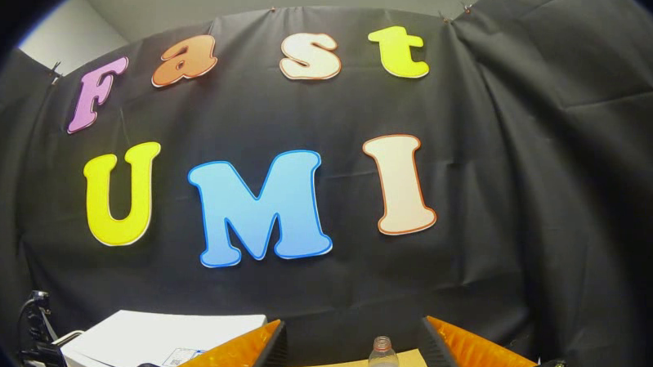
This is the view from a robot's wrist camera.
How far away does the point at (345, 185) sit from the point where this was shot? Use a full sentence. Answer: From where the picture was taken, the point at (345, 185) is about 685 mm away.
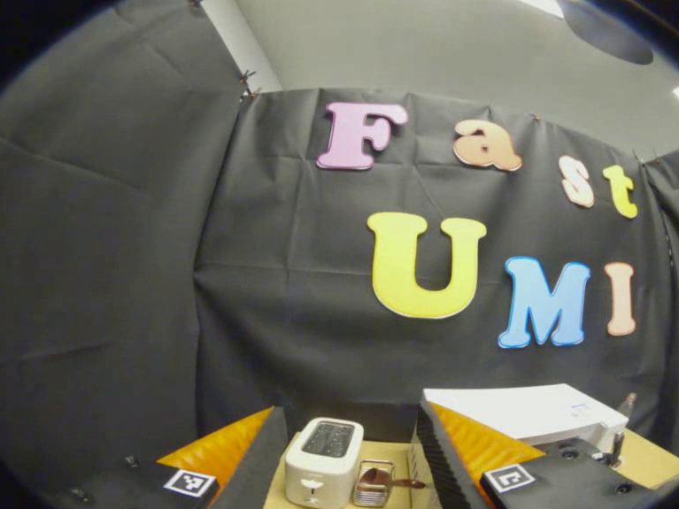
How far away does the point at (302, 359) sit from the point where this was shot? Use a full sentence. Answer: From where the picture was taken, the point at (302, 359) is about 722 mm away.
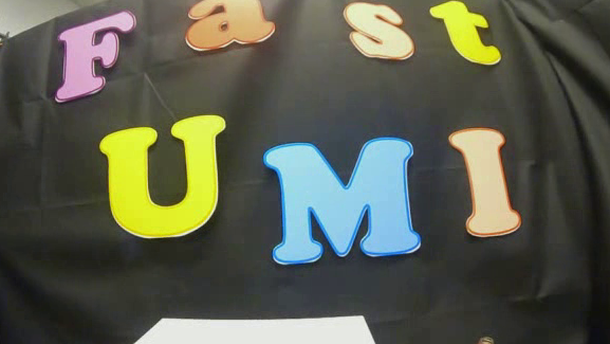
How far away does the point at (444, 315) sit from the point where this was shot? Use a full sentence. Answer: From where the picture was taken, the point at (444, 315) is about 736 mm away.
